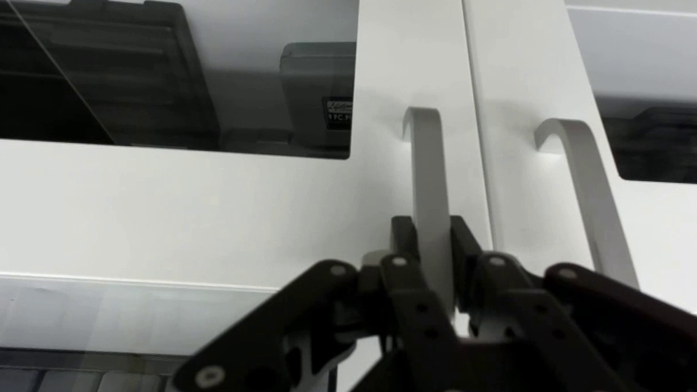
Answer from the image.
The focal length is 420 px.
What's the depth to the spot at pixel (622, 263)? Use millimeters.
About 156 mm
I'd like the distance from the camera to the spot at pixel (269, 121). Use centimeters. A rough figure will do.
About 50 cm
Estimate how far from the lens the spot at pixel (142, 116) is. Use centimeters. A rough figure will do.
About 41 cm
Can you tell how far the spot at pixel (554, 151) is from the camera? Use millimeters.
About 210 mm
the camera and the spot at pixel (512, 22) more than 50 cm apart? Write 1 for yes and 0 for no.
0
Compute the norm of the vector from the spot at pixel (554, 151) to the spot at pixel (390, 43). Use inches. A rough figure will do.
About 4 in
